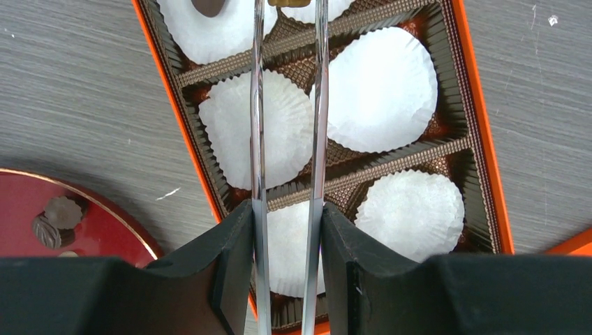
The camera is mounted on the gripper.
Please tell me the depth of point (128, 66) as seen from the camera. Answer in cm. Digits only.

24.8

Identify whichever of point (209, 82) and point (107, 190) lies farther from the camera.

point (107, 190)

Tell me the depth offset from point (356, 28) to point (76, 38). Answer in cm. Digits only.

3.6

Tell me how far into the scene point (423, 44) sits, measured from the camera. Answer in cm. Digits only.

23.5

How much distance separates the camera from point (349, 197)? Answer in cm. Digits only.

25.2

